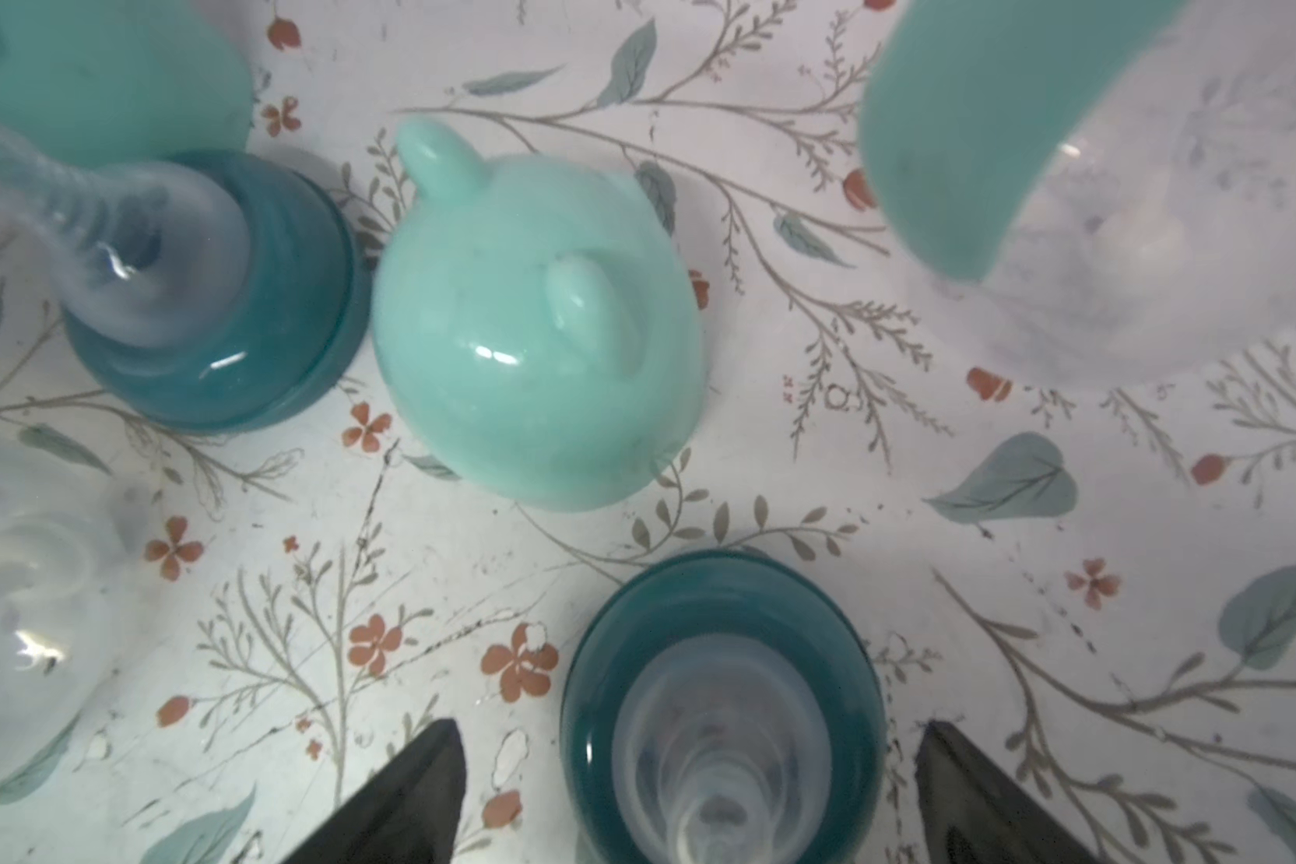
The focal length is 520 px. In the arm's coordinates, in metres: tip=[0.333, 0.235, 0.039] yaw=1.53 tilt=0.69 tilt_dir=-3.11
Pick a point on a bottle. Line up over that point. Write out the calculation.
Bottle: pixel (207, 270)
Going straight down, the gripper lands at: (694, 755)
Offset right in the picture ≈ -0.107 m
Offset up in the picture ≈ 0.090 m
Picture right, in the arm's axes = (cos(yaw), sin(yaw)) = (cos(1.53), sin(1.53)) = (0.041, 0.999)
Picture up, in the arm's axes = (-sin(yaw), cos(yaw)) = (-0.999, 0.041)
Move = offset right · picture right + offset up · picture up = -0.107 · (0.041, 0.999) + 0.090 · (-0.999, 0.041) = (-0.094, -0.103) m
Goal = tip + move = (0.333, 0.235) + (-0.094, -0.103) = (0.239, 0.132) m
Length of the move = √((-0.094)² + (-0.103)²) = 0.139 m
Already lined up (within 0.02 m)? 0.139 ≥ 0.02, so no
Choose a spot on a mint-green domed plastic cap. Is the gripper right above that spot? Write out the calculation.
Mint-green domed plastic cap: pixel (539, 332)
Going straight down, the gripper lands at: (694, 755)
Offset right in the picture ≈ -0.025 m
Offset up in the picture ≈ 0.065 m
Picture right, in the arm's axes = (cos(yaw), sin(yaw)) = (cos(1.53), sin(1.53)) = (0.041, 0.999)
Picture up, in the arm's axes = (-sin(yaw), cos(yaw)) = (-0.999, 0.041)
Move = offset right · picture right + offset up · picture up = -0.025 · (0.041, 0.999) + 0.065 · (-0.999, 0.041) = (-0.066, -0.022) m
Goal = tip + move = (0.333, 0.235) + (-0.066, -0.022) = (0.267, 0.213) m
Length of the move = √((-0.066)² + (-0.022)²) = 0.070 m
Lined up (within 0.02 m)? 0.070 ≥ 0.02, so no
